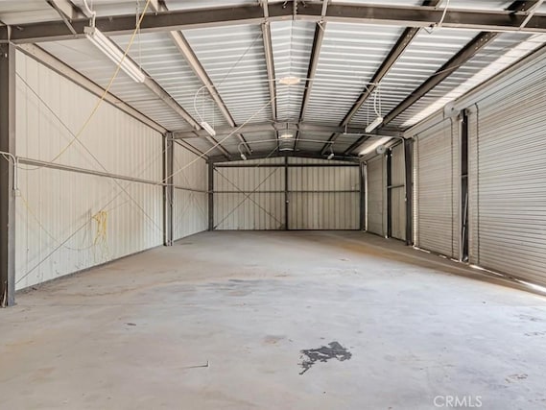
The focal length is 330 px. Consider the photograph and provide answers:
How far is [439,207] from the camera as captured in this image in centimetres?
864

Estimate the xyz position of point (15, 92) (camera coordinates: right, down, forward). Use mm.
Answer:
(-3664, -1601, 4739)

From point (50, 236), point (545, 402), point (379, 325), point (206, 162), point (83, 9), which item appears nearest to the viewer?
point (545, 402)

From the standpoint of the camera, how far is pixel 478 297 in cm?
469

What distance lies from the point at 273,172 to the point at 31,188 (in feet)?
42.1

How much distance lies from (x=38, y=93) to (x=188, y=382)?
533 centimetres

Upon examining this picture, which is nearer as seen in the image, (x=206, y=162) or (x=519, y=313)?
(x=519, y=313)

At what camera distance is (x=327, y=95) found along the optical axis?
27.0ft

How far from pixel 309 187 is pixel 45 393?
15.6m

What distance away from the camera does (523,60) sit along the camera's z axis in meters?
5.25

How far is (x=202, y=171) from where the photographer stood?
53.6ft

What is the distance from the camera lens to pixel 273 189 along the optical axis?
17.3m

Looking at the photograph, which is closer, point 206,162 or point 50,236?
point 50,236

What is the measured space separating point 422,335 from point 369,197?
524 inches

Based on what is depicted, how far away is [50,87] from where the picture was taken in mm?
5654

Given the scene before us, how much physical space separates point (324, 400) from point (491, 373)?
140cm

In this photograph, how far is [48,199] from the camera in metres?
5.60

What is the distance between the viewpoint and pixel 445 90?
23.6ft

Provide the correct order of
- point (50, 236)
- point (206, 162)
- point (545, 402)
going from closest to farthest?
point (545, 402)
point (50, 236)
point (206, 162)

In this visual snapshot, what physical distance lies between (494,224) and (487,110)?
2214 mm

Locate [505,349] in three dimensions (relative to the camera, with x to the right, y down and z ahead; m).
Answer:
(2.12, 1.31, 3.01)

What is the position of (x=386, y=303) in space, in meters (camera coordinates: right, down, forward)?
(1.51, 1.32, 4.42)

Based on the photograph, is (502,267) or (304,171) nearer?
(502,267)
